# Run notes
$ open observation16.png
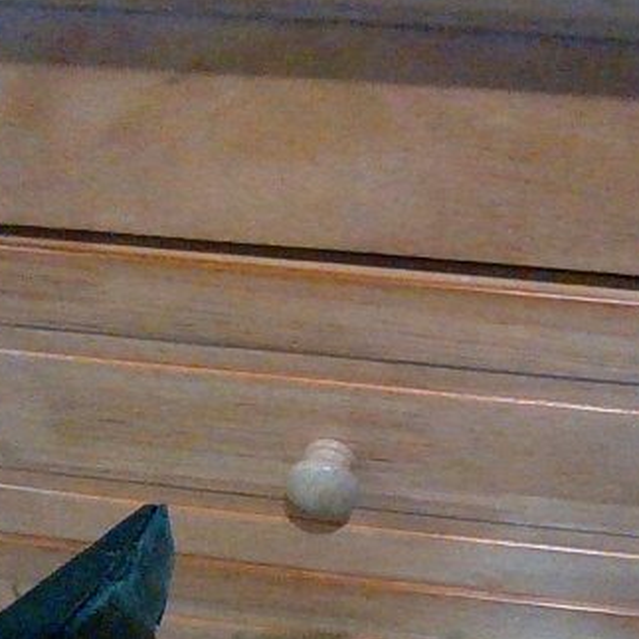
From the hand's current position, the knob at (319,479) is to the left.
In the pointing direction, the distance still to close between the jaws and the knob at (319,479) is 5.6 inches.
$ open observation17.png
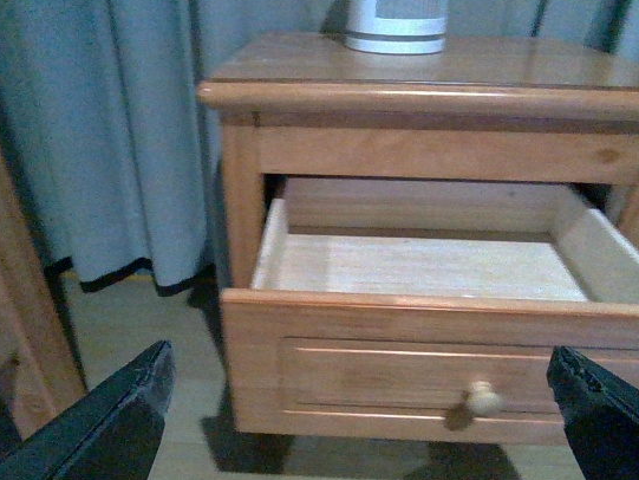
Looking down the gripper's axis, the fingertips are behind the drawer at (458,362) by 6.7 inches.
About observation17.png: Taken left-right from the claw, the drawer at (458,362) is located 3.5 inches right.
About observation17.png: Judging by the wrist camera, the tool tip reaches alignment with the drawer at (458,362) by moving down.
